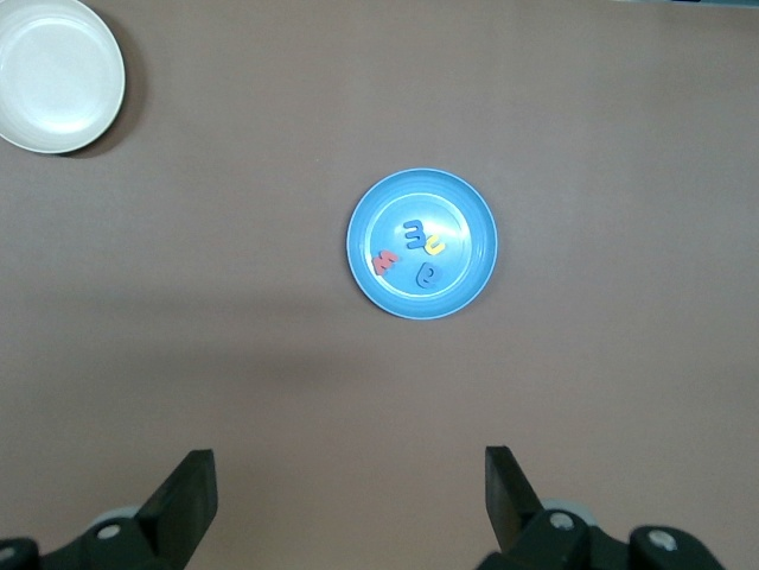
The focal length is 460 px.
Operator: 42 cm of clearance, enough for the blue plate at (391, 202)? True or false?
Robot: True
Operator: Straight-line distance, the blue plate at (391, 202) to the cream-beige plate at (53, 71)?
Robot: 47.7 cm
